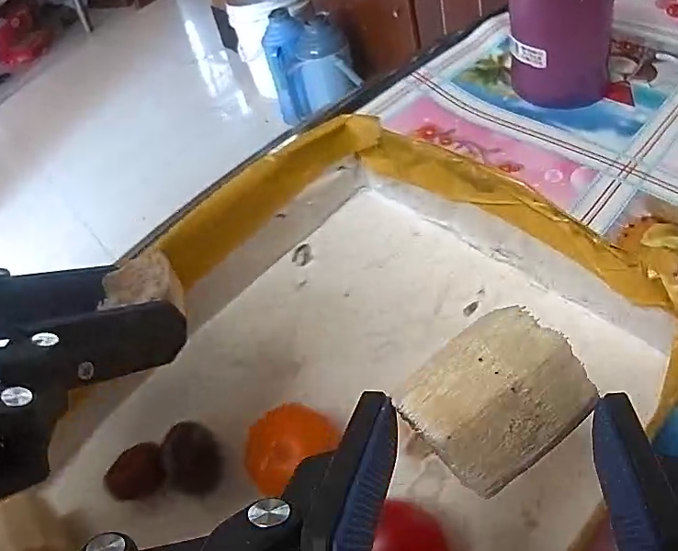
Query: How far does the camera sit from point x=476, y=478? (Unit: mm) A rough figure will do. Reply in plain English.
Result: The camera's distance to point x=476, y=478 comes out to 112 mm.
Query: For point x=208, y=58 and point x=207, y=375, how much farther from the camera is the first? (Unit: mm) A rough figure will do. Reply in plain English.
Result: The camera's distance to point x=208, y=58 is greater than its distance to point x=207, y=375 by 2096 mm.
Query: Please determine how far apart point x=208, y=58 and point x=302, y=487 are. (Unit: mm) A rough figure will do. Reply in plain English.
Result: Measured in 3D, the distance from point x=208, y=58 to point x=302, y=487 is 2523 mm.
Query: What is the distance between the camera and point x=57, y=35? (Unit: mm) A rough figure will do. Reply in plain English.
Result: Looking through the camera, point x=57, y=35 is about 3337 mm away.
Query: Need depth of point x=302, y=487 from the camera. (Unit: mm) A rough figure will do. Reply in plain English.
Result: The camera sees point x=302, y=487 at a depth of 93 mm.
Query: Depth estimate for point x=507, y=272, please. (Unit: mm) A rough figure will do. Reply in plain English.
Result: The estimated depth of point x=507, y=272 from the camera is 229 mm.
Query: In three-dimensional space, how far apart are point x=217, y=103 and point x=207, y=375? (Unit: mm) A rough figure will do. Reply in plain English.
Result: Point x=217, y=103 and point x=207, y=375 sit about 1944 mm from each other.
